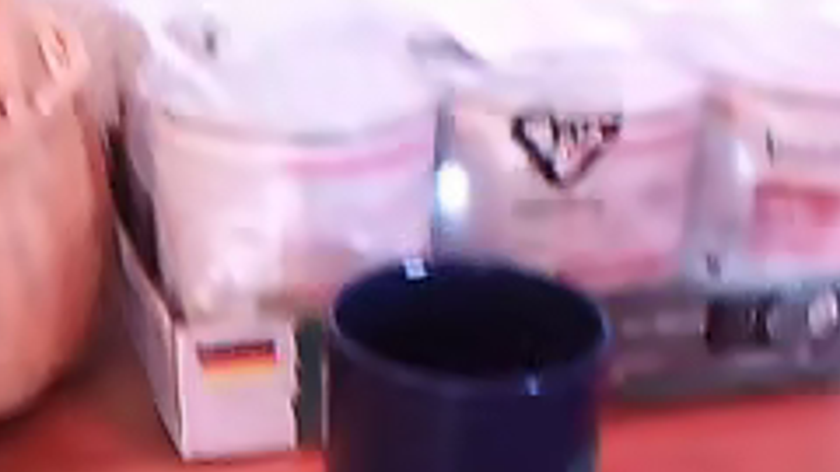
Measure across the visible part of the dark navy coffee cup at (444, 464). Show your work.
Actual span: about 7.4 cm
Edges: (328, 462), (594, 467)
Apparent span = sqrt((594 - 328)^2 + (467 - 462)^2) = 266 px
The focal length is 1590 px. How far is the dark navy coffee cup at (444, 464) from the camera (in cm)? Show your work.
Depth = focal length * actual span / apparent span = 1590 * 7.4 / 266 = 44.2 cm
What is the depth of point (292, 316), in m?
0.530
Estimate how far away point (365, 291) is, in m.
0.465
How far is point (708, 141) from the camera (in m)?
0.577
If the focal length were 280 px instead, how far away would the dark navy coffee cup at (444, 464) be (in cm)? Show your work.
Depth = focal length * actual span / apparent span = 280 * 7.4 / 266 = 7.8 cm
